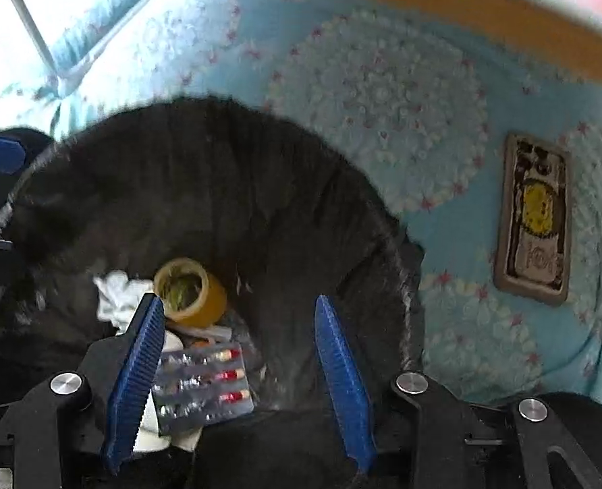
How far is pixel <541, 359> from me, looking through this camera? Use cm. Leave out the unit.
30.2
Find which of pixel <75, 48> and pixel <89, 469> lies farther from the camera.
pixel <75, 48>
If I'm looking through this camera, how far away is pixel <493, 197>? Use cm. Leave out the unit.
34.4
